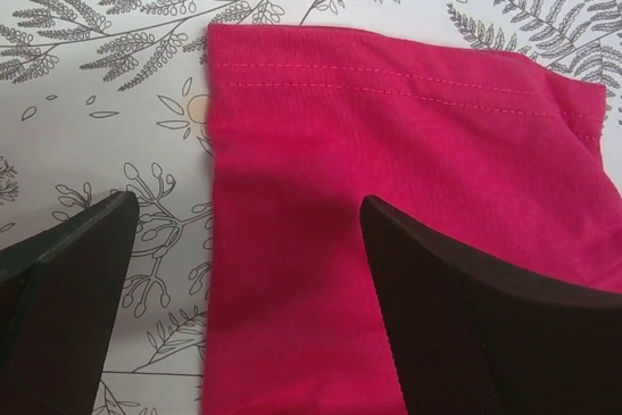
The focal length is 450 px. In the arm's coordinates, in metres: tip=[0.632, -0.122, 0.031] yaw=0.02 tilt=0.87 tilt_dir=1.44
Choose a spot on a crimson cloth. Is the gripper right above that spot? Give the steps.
Crimson cloth: pixel (477, 142)
Going straight down, the gripper lands at: (241, 200)
Gap right in the image ≈ 0.088 m
Gap up in the image ≈ 0.021 m
Image right, in the arm's axes = (cos(yaw), sin(yaw)) = (cos(0.02), sin(0.02)) = (1.000, 0.020)
Image up, in the arm's axes = (-sin(yaw), cos(yaw)) = (-0.020, 1.000)
Move = gap right × image right + gap up × image up = 0.088 × (1.000, 0.020) + 0.021 × (-0.020, 1.000) = (0.088, 0.023) m
Goal = tip + move = (0.632, -0.122) + (0.088, 0.023) = (0.720, -0.099) m
Length of the move = √(0.088² + 0.023²) = 0.091 m
Lined up (within 0.02 m)? 0.091 ≥ 0.02, so no
